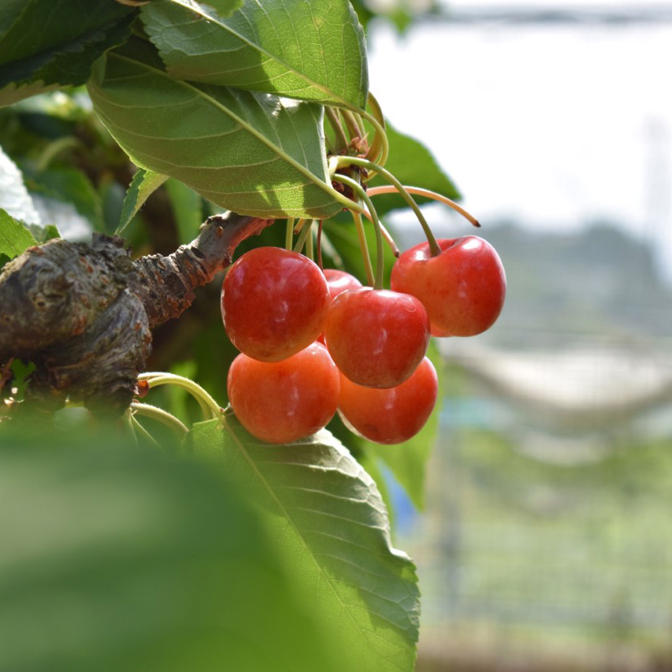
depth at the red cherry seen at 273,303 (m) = 0.259
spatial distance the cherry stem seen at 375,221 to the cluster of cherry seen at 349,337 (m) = 0.026
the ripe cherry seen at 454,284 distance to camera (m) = 0.280
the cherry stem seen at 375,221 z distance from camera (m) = 0.277
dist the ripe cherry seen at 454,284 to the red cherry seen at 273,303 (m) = 0.042
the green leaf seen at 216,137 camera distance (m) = 0.253
